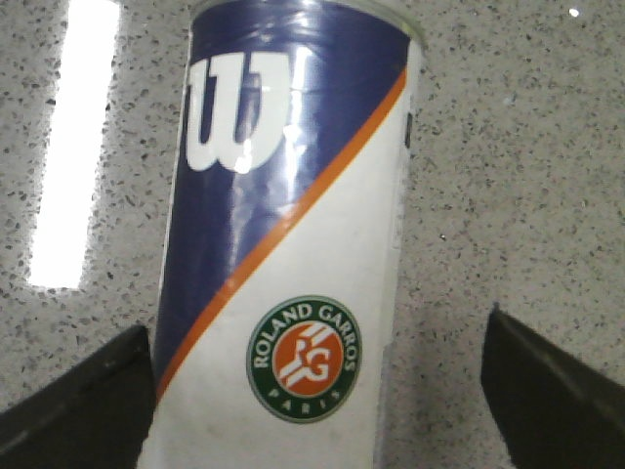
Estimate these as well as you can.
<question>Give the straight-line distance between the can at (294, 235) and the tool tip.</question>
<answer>3.0 centimetres</answer>
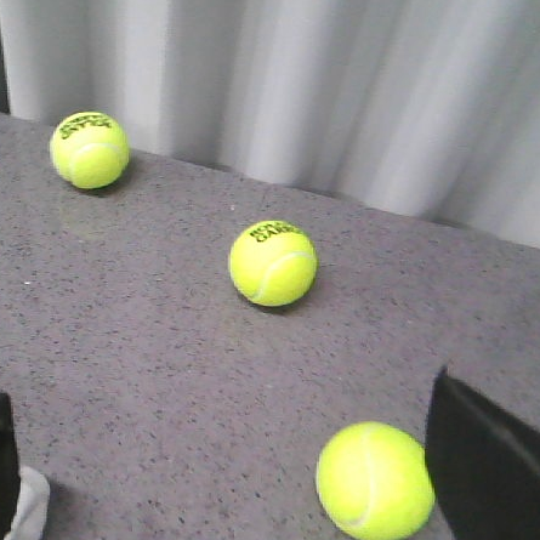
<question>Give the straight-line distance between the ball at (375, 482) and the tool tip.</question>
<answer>24.3 centimetres</answer>
